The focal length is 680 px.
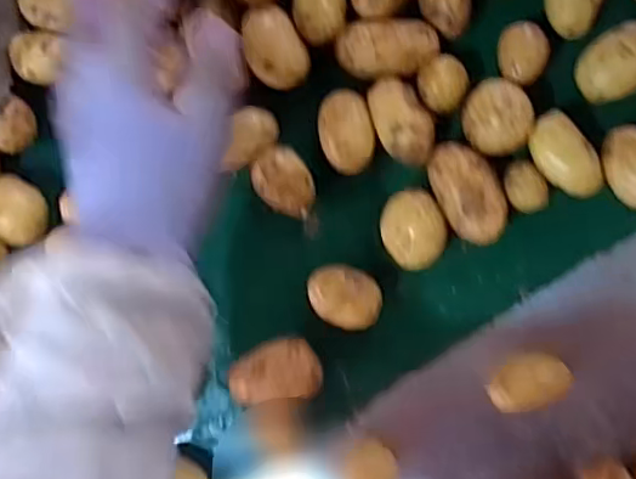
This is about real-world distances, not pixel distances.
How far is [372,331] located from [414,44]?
193 millimetres

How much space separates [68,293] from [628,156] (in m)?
0.313

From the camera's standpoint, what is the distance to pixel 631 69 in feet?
1.305

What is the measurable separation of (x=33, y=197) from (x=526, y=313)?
34.9 cm

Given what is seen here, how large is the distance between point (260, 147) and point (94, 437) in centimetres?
21.4

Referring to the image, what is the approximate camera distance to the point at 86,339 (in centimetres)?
31.6

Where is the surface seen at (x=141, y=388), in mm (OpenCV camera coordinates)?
(-79, 68, 329)

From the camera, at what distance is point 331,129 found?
0.449m

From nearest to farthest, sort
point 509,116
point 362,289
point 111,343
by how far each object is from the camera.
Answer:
point 111,343, point 509,116, point 362,289

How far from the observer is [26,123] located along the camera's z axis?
499mm

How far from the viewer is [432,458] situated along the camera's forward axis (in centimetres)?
46.8

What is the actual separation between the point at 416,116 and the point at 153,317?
0.200m

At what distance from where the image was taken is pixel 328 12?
435 millimetres

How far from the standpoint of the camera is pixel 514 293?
44.8cm

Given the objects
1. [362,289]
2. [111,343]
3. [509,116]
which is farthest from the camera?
[362,289]

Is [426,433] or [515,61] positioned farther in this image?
[426,433]

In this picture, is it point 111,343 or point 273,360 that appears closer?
point 111,343

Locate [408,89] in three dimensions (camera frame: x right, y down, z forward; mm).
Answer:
(58, -95, 430)

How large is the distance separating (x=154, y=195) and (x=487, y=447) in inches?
11.02

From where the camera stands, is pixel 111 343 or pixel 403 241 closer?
pixel 111 343

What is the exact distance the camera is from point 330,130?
44.9 cm

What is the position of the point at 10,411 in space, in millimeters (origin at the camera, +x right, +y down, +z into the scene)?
(-129, 73, 313)

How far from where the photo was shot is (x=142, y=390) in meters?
0.330
